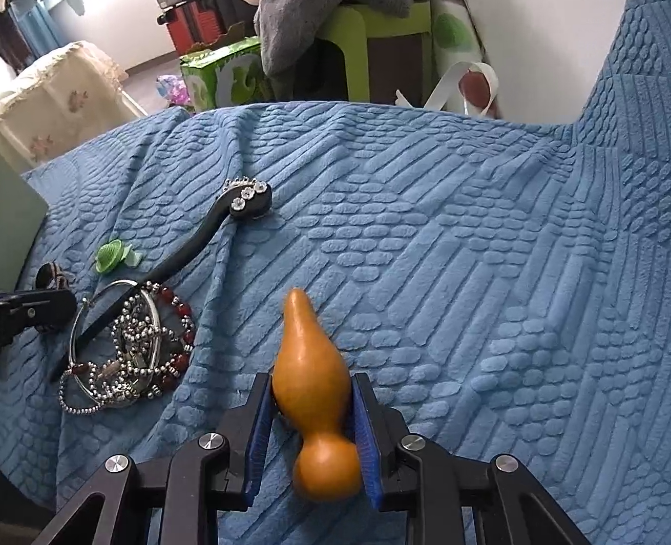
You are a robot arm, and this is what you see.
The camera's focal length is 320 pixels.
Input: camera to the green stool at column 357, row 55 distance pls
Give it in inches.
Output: About 16.9 inches.
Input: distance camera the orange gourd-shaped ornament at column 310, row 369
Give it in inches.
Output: About 4.0 inches.
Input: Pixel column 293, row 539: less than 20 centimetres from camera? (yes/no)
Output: Yes.
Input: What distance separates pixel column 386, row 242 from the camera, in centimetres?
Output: About 16.2 centimetres.
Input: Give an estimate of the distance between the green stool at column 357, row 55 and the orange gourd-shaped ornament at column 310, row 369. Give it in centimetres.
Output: About 51.2 centimetres.
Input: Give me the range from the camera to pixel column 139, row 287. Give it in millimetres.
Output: About 135 millimetres.
